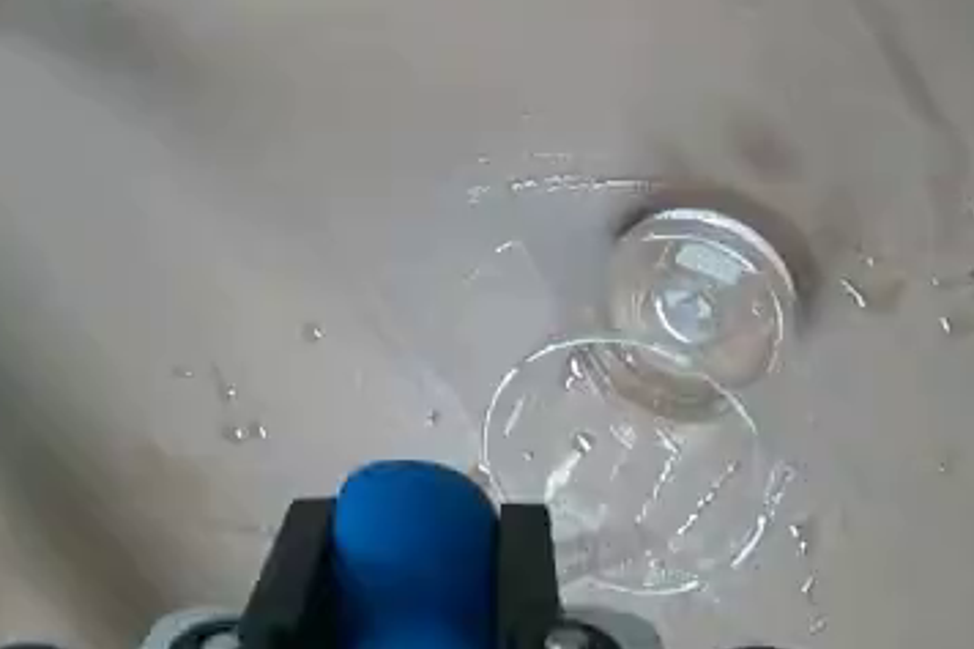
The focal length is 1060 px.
Check the distance from my fingertips to the blue-bulbed pipette seen at column 417, row 628. Answer in a sentence.

The gap from the gripper tips to the blue-bulbed pipette seen at column 417, row 628 is around 26 mm.

